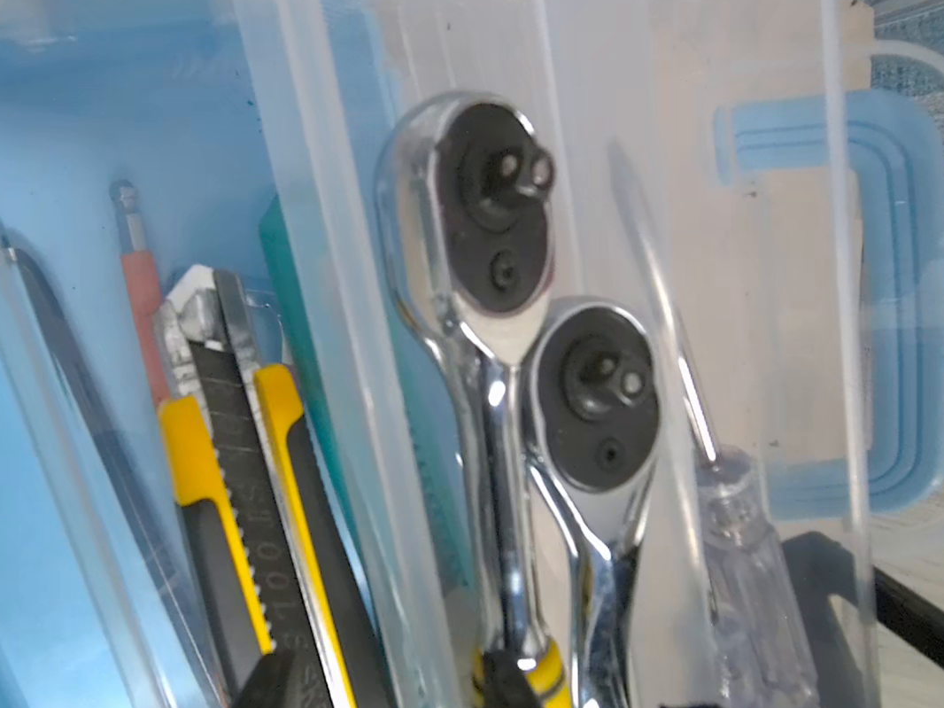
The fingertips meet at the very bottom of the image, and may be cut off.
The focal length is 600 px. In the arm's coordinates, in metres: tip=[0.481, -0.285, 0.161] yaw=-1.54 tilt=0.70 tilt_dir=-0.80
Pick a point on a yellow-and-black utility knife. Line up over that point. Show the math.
Yellow-and-black utility knife: at (267, 548)
Spot straight below the gripper: (278, 596)
Error right in the image ≈ -0.002 m
Error up in the image ≈ 0.010 m
Image right, in the arm's axes = (cos(yaw), sin(yaw)) = (cos(-1.54), sin(-1.54)) = (0.031, -1.000)
Image up, in the arm's axes = (-sin(yaw), cos(yaw)) = (1.000, 0.031)
Move = error right × image right + error up × image up = -0.002 × (0.031, -1.000) + 0.010 × (1.000, 0.031) = (0.010, 0.002) m
New position = tip + move = (0.481, -0.285) + (0.010, 0.002) = (0.491, -0.283) m
Distance to move = √(0.010² + 0.002²) = 0.010 m
Lined up before the move (within 0.02 m)? 0.010 < 0.02, so yes
